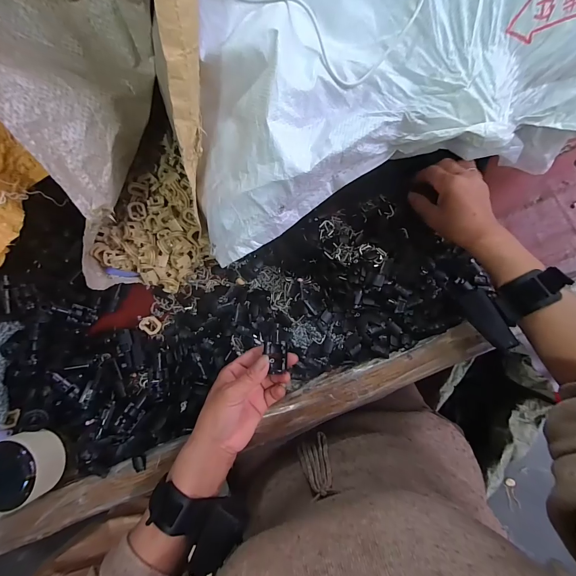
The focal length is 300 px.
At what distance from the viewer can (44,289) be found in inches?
16.22

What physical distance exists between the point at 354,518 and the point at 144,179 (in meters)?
0.436

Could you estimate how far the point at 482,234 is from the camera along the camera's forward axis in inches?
12.68

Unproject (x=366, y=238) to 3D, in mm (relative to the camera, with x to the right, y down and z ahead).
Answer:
(105, -66, 405)

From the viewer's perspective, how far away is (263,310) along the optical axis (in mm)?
404

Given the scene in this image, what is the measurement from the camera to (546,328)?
29.4cm

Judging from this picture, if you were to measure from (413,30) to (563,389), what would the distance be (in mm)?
377

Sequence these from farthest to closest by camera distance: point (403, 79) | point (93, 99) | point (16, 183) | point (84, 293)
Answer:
1. point (84, 293)
2. point (16, 183)
3. point (403, 79)
4. point (93, 99)

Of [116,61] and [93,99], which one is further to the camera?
[116,61]

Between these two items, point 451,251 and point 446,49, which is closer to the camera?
point 446,49

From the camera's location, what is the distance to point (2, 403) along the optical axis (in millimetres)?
388

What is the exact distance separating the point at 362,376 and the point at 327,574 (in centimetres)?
20.4

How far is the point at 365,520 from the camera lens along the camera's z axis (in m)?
0.232

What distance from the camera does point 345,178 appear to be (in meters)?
0.329

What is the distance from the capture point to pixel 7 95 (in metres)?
0.234

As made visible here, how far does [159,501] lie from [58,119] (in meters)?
0.356

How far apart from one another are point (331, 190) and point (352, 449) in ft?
1.056

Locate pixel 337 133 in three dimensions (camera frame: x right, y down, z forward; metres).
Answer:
(0.049, -0.154, 0.301)

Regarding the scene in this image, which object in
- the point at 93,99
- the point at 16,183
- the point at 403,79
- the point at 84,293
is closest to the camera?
the point at 93,99

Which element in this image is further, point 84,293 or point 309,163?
point 84,293

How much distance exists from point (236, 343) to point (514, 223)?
0.416 meters

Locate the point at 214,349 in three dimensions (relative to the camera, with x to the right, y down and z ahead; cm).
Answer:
(-9.8, 8.2, 40.4)

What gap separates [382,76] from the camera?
31.0cm
